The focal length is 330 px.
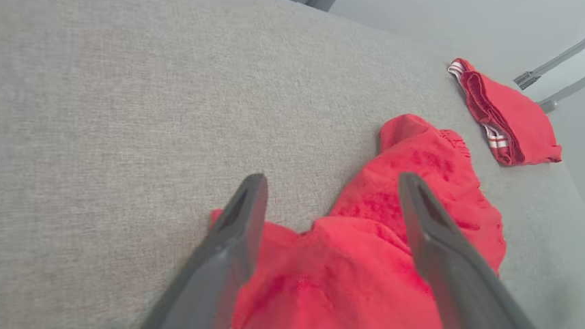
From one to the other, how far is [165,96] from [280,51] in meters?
0.123

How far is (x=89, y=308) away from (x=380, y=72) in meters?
0.340

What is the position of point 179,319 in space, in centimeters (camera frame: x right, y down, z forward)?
(-2.0, 2.8, 6.4)

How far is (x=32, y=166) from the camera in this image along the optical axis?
0.190 meters

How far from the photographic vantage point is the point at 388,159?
262mm

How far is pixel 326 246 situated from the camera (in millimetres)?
148

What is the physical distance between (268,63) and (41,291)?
0.222 meters

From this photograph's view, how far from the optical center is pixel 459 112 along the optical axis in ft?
1.416

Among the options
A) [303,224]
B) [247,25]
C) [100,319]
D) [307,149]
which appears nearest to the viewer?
[100,319]

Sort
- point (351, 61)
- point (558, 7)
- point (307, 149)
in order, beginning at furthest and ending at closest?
point (558, 7)
point (351, 61)
point (307, 149)

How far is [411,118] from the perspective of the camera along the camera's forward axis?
29.8cm

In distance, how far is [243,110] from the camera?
0.867ft

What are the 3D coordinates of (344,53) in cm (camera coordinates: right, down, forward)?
(5.8, -12.4, 36.8)

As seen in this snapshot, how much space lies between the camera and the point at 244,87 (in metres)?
0.275

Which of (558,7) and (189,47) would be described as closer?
(189,47)

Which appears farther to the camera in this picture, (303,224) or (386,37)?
(386,37)

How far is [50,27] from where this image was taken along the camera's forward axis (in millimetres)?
229

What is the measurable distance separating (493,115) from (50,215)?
0.476 metres

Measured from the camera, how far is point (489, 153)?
419mm

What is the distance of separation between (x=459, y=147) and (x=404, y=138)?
0.050 m

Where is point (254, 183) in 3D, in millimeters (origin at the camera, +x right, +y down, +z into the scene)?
(-11, 5, 100)

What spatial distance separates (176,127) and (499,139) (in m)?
0.402

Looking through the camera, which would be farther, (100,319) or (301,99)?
(301,99)
